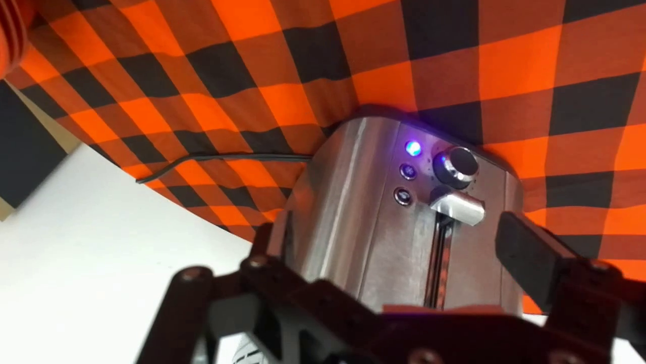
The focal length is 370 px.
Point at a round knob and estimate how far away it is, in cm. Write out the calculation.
Location: (454, 162)
Edges: (443, 151), (468, 184)
Apparent size = sqrt((468 - 443)^2 + (184 - 151)^2) = 41 px
Real size: about 2.4 cm
Distance from the camera = focal length * real size / apparent size = 370 * 2.4 / 41 = 21.7 cm
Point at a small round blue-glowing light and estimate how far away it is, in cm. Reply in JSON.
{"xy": [414, 148], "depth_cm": 22.4}
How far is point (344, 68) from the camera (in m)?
0.242
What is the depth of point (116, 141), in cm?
38.3
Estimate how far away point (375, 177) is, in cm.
21.0
